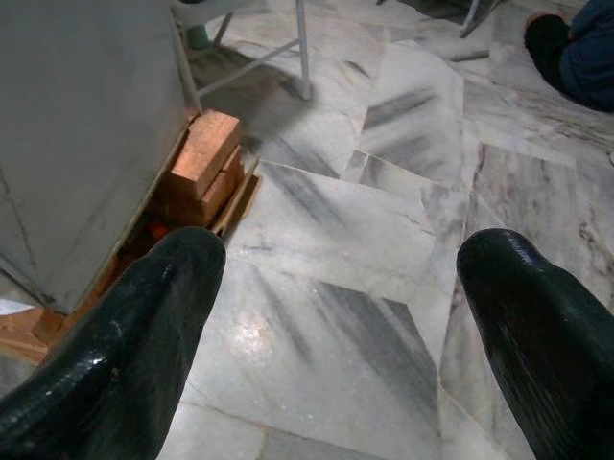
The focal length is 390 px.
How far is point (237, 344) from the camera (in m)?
0.803
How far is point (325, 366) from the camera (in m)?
0.800
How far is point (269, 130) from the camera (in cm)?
116.1
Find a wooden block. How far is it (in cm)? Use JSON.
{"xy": [214, 136], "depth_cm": 84.7}
